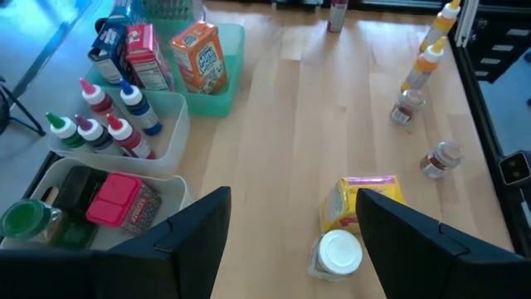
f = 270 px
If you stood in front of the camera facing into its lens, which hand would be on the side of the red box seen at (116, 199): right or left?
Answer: right
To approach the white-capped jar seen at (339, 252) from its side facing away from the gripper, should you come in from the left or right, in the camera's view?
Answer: right
